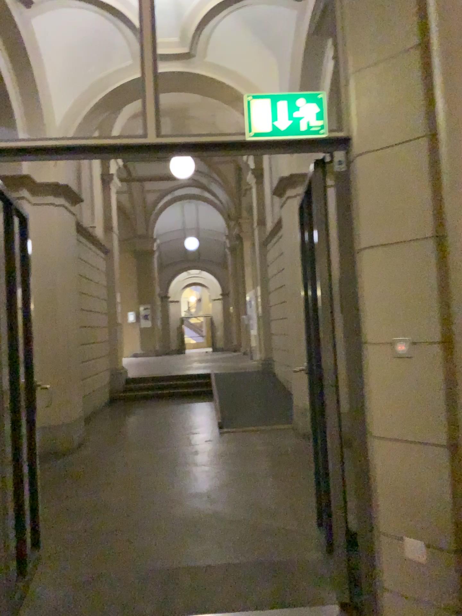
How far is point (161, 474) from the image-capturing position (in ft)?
15.0

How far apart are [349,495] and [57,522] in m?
2.18

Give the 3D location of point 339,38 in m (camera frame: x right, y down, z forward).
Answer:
(0.50, -1.20, 2.35)

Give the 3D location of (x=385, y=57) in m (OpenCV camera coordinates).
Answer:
(0.64, -1.01, 2.13)

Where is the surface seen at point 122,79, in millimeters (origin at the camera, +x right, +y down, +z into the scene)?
(-485, -1004, 2326)

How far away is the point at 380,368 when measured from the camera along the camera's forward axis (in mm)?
2162

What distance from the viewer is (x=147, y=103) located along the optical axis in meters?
2.32

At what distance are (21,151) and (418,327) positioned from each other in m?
1.83

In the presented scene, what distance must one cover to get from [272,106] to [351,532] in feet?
6.41

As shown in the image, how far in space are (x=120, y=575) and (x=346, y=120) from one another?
259cm

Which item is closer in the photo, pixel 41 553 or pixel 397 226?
pixel 397 226

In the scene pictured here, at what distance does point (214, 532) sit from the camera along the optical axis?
10.8ft

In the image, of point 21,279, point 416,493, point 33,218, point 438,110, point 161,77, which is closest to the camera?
point 438,110

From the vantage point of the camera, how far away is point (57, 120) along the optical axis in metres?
2.32

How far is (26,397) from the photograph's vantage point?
276 centimetres

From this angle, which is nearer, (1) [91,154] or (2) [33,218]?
(1) [91,154]

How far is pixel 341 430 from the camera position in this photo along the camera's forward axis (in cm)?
242

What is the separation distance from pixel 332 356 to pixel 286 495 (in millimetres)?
1667

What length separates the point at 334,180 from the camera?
244cm

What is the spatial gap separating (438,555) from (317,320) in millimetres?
1234

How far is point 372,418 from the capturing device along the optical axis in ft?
7.22

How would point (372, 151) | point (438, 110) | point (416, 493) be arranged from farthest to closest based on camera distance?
point (372, 151) → point (416, 493) → point (438, 110)

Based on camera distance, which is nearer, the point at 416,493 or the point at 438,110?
the point at 438,110
